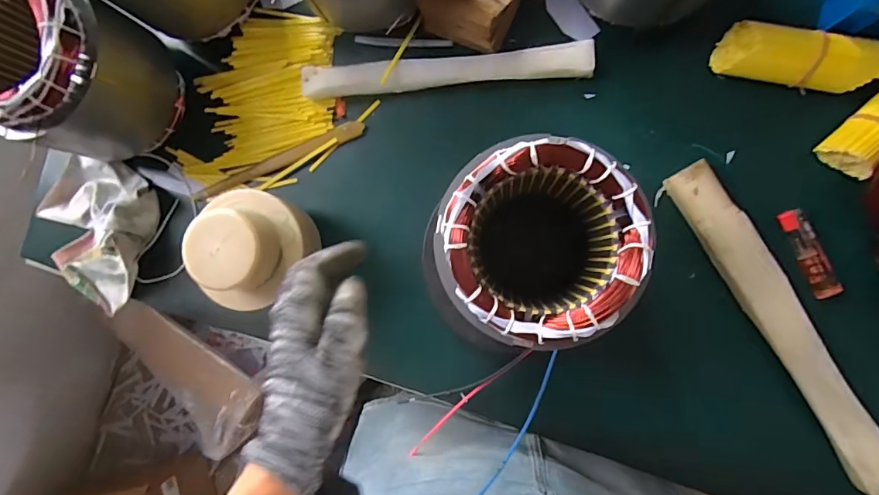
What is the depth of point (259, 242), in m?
0.391
